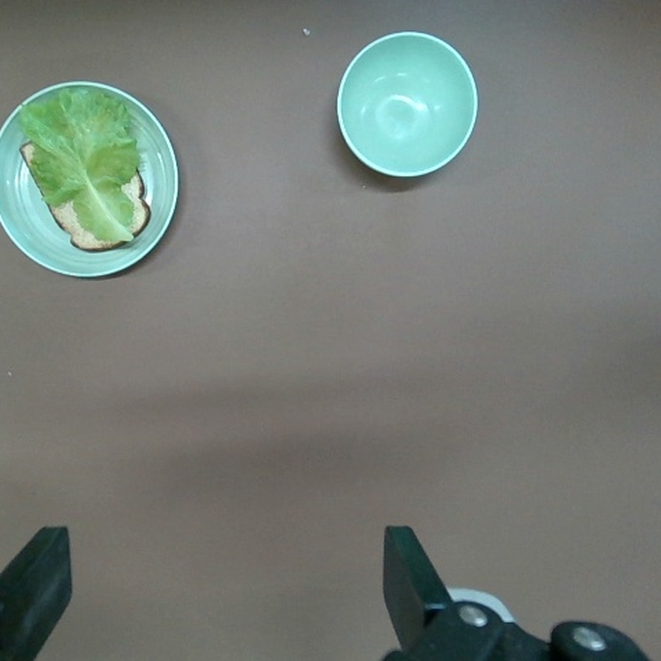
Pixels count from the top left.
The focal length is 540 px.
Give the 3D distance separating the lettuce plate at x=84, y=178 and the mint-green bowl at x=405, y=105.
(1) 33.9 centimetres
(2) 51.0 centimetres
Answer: (1) 33.9 centimetres
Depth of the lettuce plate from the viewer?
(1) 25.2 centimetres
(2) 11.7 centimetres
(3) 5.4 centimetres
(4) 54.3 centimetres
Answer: (4) 54.3 centimetres
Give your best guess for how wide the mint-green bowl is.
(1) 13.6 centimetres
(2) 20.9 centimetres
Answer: (1) 13.6 centimetres
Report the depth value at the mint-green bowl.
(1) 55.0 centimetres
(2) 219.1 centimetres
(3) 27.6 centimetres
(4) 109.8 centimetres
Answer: (1) 55.0 centimetres
